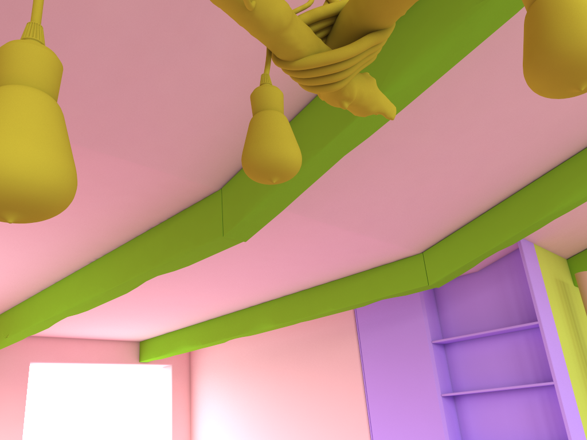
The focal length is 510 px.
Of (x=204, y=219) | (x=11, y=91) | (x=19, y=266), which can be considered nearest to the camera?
(x=11, y=91)

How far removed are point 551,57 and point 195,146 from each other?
1970mm

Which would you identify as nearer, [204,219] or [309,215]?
[204,219]

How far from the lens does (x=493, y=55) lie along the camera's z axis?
7.87 ft

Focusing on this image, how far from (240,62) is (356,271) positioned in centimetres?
274

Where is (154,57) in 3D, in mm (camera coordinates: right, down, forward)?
(-523, -636, 1912)

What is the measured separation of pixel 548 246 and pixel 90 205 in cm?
403

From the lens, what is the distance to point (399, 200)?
330 centimetres

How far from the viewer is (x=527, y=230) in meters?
3.57

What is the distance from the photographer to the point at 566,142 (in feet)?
10.7

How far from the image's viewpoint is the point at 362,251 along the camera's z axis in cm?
390

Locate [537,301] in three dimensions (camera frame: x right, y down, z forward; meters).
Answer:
(2.00, 0.62, 4.17)

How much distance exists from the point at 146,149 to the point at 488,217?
2563 millimetres

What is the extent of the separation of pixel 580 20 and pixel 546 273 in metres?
4.51

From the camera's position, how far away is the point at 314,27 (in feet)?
3.22

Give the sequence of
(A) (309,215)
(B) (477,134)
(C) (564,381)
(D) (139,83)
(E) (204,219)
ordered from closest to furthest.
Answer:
(D) (139,83)
(E) (204,219)
(B) (477,134)
(A) (309,215)
(C) (564,381)

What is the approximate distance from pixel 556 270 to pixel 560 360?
1015 mm

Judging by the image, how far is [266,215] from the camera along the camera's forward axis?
99.1 inches

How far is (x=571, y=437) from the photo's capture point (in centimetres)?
379

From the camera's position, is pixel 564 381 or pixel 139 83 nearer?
pixel 139 83

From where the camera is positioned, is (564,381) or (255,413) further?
(255,413)

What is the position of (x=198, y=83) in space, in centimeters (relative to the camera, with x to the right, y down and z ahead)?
(-39, -58, 207)

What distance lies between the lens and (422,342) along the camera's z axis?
4764 millimetres
